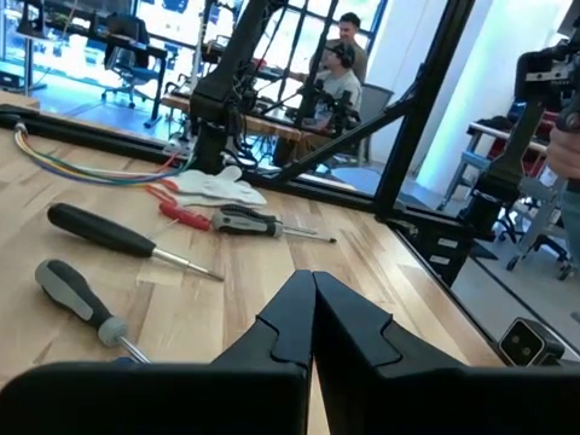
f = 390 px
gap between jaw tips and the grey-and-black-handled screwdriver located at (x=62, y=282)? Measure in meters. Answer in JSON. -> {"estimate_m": 0.283}
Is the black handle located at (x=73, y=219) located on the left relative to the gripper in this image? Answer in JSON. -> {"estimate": true}
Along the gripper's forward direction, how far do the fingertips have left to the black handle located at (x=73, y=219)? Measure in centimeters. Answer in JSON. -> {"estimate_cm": 28.6}
